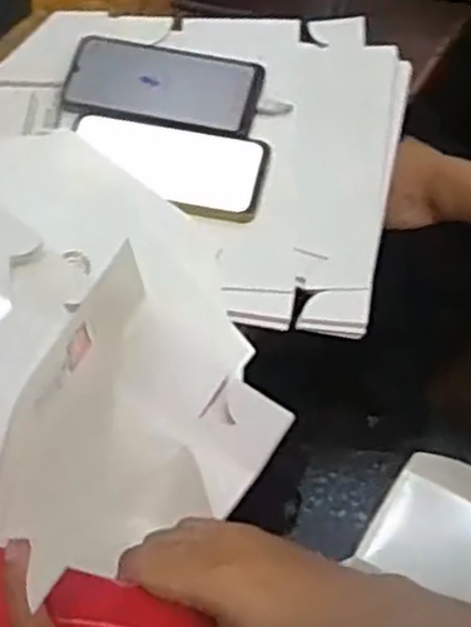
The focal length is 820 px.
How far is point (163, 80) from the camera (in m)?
0.724
